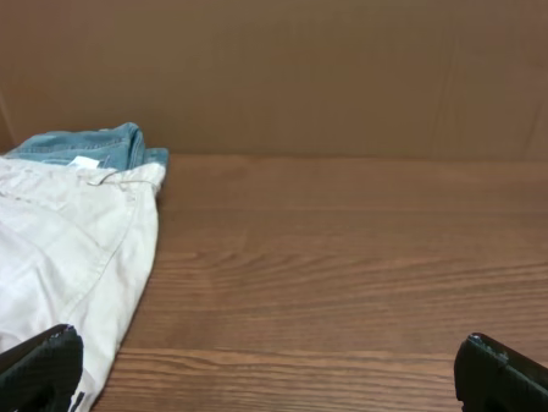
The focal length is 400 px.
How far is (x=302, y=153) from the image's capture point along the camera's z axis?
63.3 centimetres

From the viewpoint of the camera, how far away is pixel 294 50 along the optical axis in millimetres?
556

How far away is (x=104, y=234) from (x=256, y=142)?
1.007 ft

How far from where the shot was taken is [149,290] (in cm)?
36.1

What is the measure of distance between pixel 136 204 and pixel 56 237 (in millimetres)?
89

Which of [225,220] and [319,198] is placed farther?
[319,198]

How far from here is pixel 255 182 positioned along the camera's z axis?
21.83 inches

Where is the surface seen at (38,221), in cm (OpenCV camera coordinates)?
(-22.4, 1.5, 37.4)

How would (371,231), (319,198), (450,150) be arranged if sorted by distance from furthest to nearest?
1. (450,150)
2. (319,198)
3. (371,231)

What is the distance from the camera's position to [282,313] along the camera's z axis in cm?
33.7

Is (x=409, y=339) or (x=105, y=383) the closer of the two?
(x=105, y=383)

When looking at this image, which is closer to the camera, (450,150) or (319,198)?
(319,198)

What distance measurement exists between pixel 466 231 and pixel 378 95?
0.24m

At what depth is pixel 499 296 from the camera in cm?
35.6

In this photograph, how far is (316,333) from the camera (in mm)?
318

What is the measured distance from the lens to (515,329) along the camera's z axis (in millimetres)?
322

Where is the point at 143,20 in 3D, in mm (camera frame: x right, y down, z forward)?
(-181, -258, 548)

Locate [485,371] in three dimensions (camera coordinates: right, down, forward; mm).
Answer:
(45, 35, 83)

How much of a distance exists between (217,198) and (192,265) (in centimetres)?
14.1

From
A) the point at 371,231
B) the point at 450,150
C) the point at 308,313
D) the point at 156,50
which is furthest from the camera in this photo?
the point at 450,150

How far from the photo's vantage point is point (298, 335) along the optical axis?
316 millimetres

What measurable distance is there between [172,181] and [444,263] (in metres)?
0.36

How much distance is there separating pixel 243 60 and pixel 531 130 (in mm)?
442
